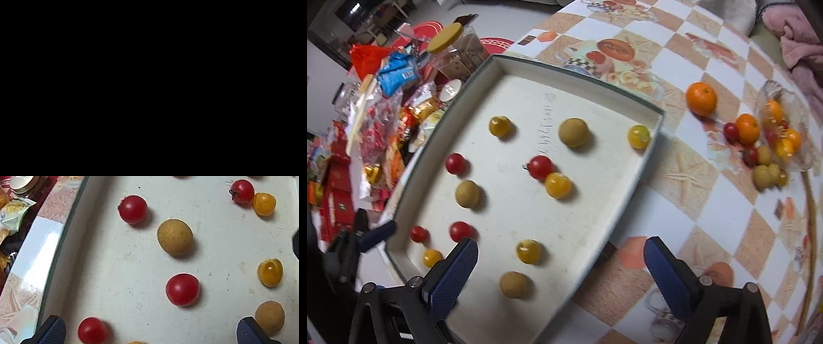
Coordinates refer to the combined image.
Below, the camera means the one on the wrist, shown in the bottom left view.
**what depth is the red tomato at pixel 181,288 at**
5.3 inches

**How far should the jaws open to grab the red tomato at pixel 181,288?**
1.0 inches

